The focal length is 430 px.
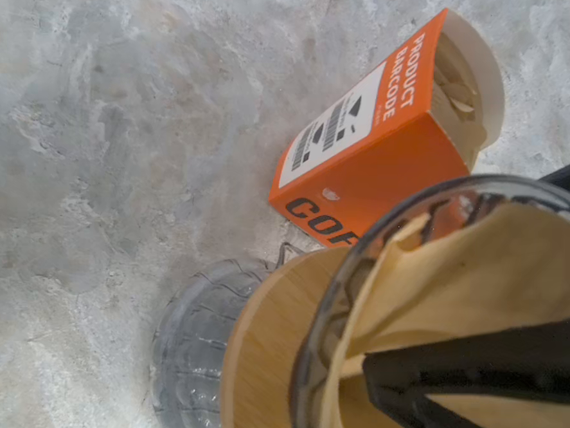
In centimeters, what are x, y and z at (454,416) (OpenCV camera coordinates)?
(4.2, 4.9, 11.8)

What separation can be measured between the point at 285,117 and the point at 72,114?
0.135m

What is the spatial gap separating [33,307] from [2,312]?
0.047 ft

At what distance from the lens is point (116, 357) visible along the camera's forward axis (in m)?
0.216

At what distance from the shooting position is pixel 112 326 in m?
0.217

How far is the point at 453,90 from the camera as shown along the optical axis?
0.227m

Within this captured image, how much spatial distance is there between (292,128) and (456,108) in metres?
0.101

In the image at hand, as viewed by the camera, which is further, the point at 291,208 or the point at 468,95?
the point at 291,208

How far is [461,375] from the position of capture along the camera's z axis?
0.358 feet

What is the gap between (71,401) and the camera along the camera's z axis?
20.1 cm

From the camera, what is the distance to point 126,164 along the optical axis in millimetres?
237

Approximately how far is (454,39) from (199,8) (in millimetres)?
150

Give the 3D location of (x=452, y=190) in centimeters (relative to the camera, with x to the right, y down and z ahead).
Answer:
(3.6, -0.5, 10.7)

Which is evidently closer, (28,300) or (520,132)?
(28,300)

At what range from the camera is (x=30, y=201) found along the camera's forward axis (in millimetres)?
208

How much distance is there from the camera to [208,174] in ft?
0.854

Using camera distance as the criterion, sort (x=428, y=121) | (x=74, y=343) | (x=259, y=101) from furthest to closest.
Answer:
1. (x=259, y=101)
2. (x=74, y=343)
3. (x=428, y=121)
